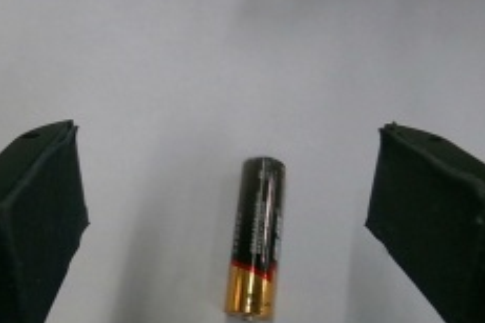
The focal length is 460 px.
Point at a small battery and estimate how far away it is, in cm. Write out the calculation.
Location: (257, 238)
Endpoints: (248, 320), (263, 159)
Size in the image = sqrt((263 - 248)^2 + (320 - 159)^2) = 162 px
True size: about 4.9 cm
Depth = focal length * true size / size in the image = 460 * 4.9 / 162 = 13.9 cm
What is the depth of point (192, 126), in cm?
16.1
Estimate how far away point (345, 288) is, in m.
0.145
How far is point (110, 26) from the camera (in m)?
0.173
